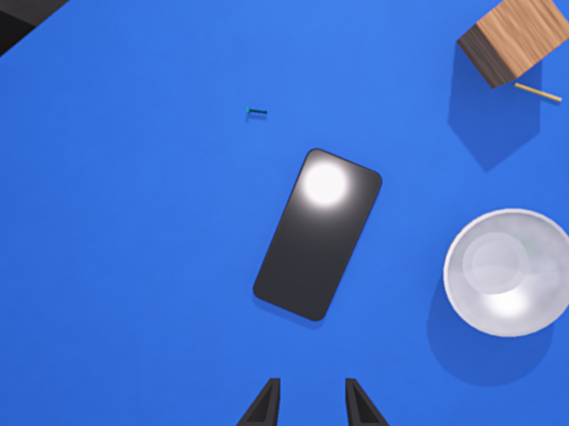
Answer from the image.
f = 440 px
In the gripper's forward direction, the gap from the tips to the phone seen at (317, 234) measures 28.5 cm.
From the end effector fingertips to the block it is 32.8 cm.
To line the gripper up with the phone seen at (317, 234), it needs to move 0.5 cm to the right.
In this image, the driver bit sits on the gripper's right.
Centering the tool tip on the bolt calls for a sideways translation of 5.5 cm to the left.
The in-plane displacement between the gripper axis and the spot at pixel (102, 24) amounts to 20.0 cm to the left and 20.5 cm up.
